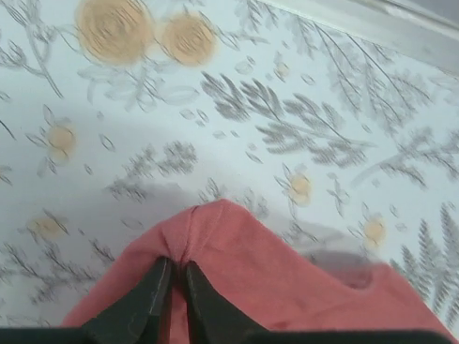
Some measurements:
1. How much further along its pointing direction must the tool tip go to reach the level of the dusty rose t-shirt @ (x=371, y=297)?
About 2.8 cm.
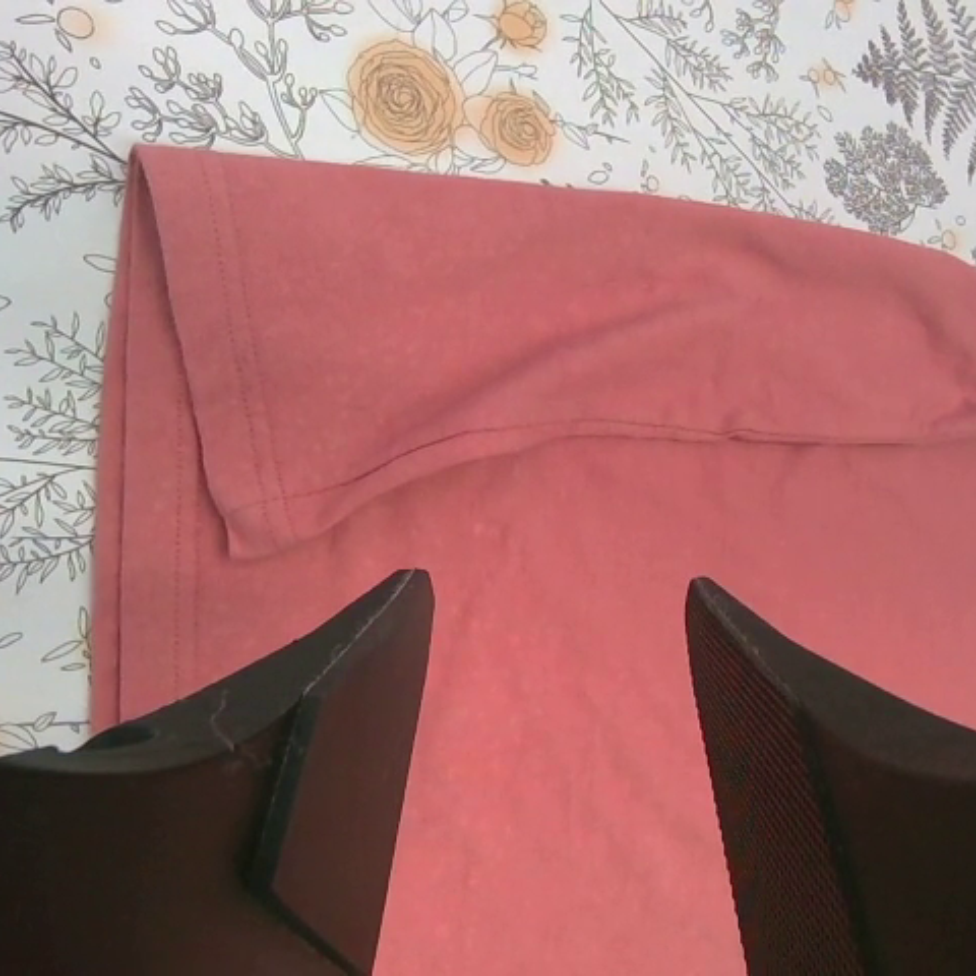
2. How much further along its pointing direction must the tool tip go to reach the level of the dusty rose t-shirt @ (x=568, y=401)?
About 11.7 cm.
